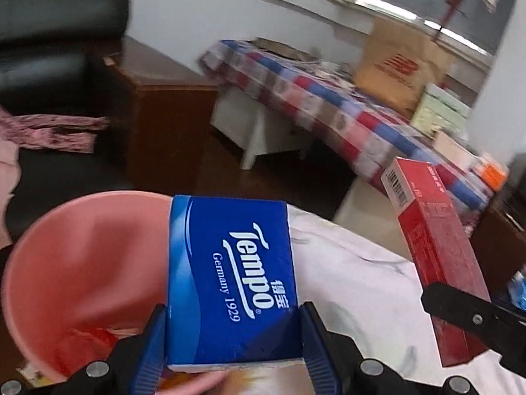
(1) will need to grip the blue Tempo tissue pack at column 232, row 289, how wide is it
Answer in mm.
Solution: 50mm
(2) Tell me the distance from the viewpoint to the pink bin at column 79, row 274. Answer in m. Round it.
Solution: 0.32m
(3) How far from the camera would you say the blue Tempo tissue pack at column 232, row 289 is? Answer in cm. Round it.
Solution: 12cm
